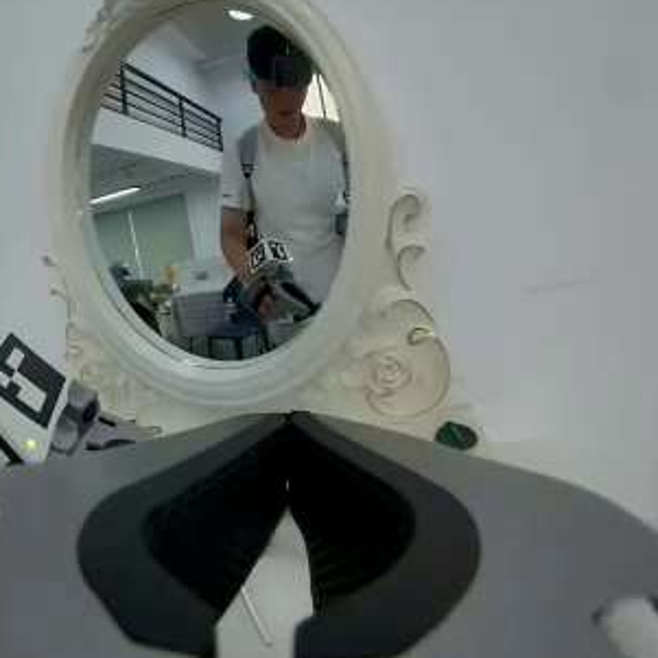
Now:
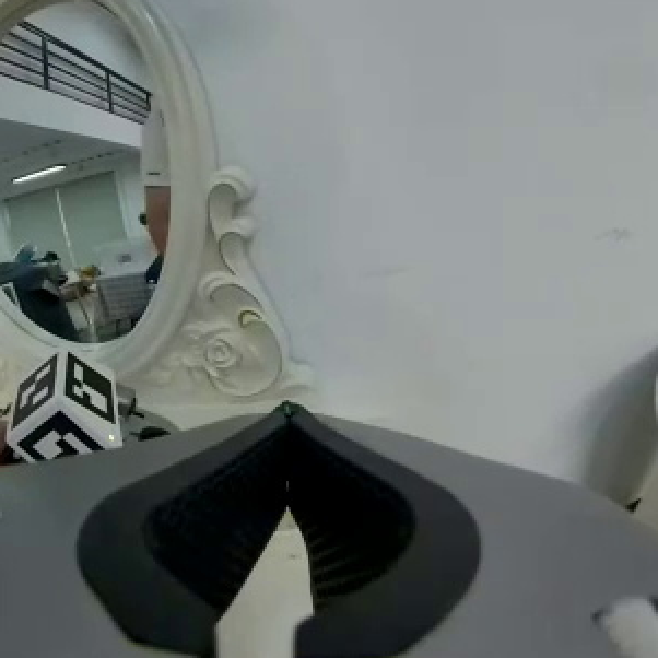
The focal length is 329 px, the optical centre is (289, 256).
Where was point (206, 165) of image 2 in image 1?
[384, 175]
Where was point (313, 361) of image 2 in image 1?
[467, 381]
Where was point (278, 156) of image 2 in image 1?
[450, 168]
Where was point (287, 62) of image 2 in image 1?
[455, 75]
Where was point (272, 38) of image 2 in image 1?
[438, 50]
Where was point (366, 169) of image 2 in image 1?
[531, 182]
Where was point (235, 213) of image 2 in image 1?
[406, 226]
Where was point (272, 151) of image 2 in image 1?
[443, 163]
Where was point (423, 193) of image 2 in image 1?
[581, 206]
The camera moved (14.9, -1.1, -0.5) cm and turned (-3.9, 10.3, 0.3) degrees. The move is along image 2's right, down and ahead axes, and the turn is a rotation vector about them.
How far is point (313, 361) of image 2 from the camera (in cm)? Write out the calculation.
In image 1: (467, 381)
Lens distortion: too large to triangulate
Depth by eye ≈ 49.4 cm
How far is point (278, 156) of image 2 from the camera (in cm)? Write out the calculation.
In image 1: (450, 168)
Lens distortion: too large to triangulate
Depth by eye ≈ 42.5 cm
